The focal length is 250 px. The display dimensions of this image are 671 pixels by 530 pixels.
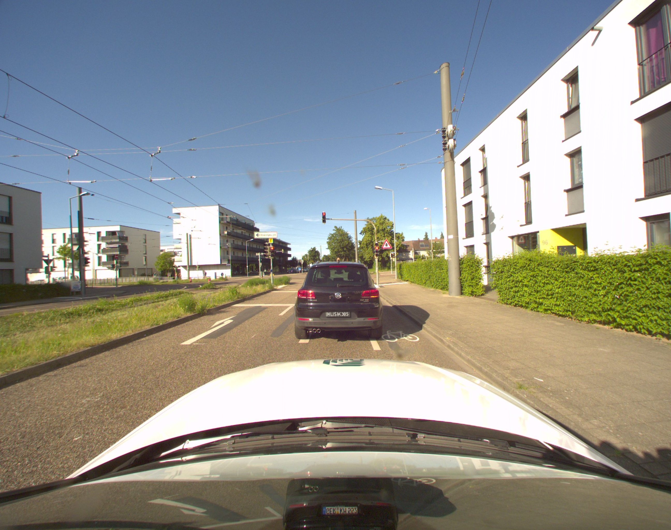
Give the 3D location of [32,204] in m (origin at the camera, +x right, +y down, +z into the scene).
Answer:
(-26.38, -4.99, 21.52)

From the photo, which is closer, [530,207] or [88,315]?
[88,315]

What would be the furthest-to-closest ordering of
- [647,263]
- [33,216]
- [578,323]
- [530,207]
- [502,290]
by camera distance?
[33,216] > [530,207] > [502,290] > [578,323] > [647,263]

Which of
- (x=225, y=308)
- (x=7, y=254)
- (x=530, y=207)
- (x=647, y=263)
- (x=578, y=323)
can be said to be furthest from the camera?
(x=7, y=254)

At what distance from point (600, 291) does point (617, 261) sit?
29.6 inches

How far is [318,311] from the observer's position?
4.78 metres

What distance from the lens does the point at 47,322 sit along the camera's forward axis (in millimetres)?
8189

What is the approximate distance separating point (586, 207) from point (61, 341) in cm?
1525

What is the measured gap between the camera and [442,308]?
8.00m

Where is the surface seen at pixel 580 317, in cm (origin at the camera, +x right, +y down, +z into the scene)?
(520, 116, 543)

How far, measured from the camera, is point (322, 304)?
15.9 feet

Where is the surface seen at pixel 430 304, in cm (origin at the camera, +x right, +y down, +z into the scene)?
(316, 141, 875)

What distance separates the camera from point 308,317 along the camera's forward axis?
482cm

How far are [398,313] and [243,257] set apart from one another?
6725 centimetres

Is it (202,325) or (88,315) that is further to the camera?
(88,315)

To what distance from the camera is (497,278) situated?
8366 mm

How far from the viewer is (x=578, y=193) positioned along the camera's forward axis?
915 centimetres

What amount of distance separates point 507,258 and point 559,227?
4812 millimetres

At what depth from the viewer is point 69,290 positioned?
21151 mm

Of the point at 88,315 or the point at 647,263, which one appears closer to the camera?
the point at 647,263

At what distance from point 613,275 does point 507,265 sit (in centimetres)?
291

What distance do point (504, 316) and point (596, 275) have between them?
195cm

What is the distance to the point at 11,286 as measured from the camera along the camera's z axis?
1695 cm
